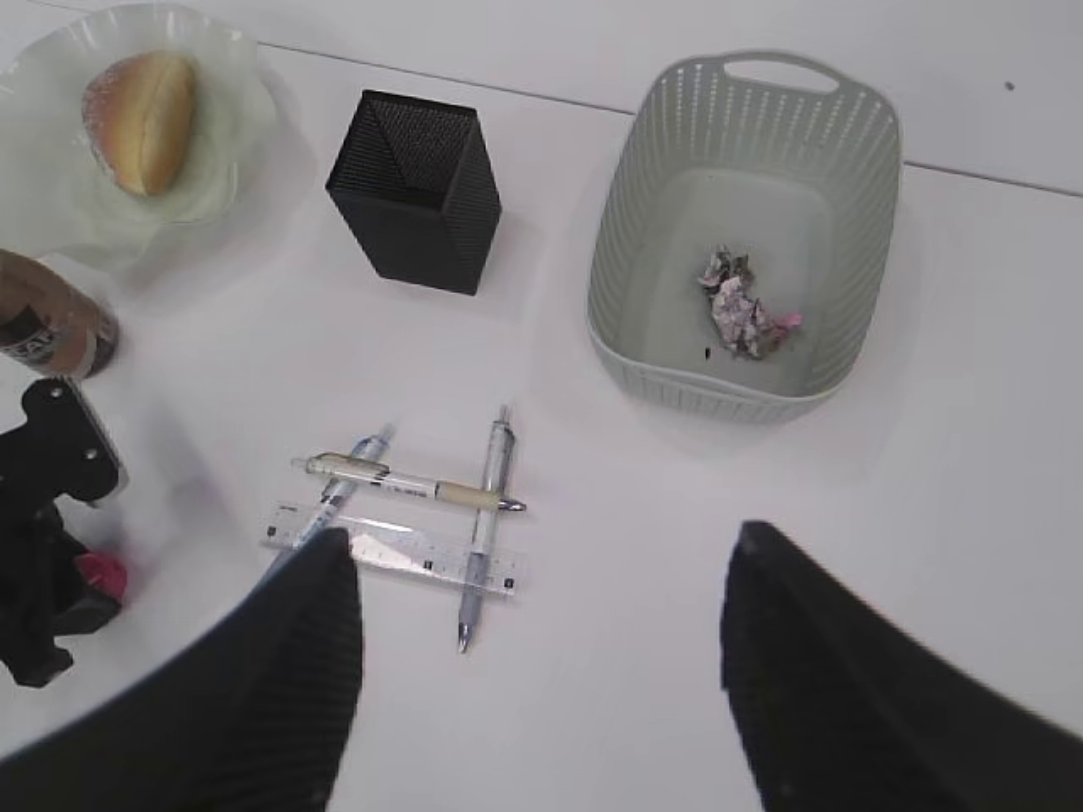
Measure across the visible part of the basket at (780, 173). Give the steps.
Physical size ≈ 15.9 cm
Edges: (607, 199), (883, 268)
Size in pixels = √((883 − 607)² + (268 − 199)²) = 284 px
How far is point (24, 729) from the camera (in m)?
0.493
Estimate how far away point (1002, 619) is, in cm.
46.4
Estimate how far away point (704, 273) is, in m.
0.555
